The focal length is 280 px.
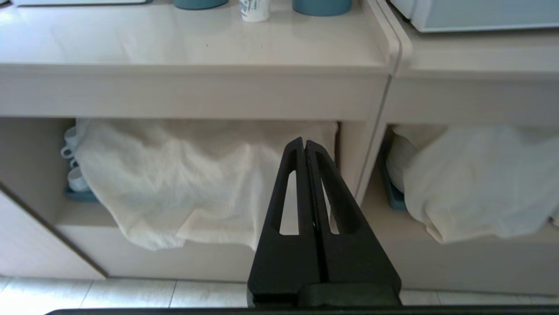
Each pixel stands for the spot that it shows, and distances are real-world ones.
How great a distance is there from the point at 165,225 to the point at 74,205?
0.294 meters

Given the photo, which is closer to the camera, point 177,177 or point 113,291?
point 177,177

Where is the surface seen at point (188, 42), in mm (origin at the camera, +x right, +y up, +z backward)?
(-147, 188, -458)

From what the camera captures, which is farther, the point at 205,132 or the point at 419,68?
the point at 205,132

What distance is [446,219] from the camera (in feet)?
2.408

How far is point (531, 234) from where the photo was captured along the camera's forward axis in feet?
2.477

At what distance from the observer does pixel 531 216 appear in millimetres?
720

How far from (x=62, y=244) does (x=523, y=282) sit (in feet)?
4.783

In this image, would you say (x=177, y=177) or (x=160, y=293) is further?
(x=160, y=293)

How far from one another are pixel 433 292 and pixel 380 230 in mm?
476

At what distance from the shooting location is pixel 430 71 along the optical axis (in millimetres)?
395

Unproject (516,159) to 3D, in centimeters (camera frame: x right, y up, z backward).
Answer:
(54.0, -0.1, -64.5)

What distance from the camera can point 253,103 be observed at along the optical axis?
45.4 cm

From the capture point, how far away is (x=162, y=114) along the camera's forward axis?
1.576 ft

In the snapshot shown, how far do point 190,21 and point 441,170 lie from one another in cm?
63.0

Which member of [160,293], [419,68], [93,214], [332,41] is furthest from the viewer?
[160,293]

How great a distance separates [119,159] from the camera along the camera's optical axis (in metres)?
0.743

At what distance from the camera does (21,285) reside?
1069 millimetres

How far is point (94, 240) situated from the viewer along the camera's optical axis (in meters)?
0.841

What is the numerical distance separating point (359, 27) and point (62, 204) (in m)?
0.911

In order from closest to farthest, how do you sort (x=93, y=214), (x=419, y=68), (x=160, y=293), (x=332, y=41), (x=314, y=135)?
(x=419, y=68) → (x=332, y=41) → (x=314, y=135) → (x=93, y=214) → (x=160, y=293)

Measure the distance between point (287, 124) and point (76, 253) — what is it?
776 mm

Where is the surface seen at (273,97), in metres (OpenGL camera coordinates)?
(-0.010, 0.096, -0.444)
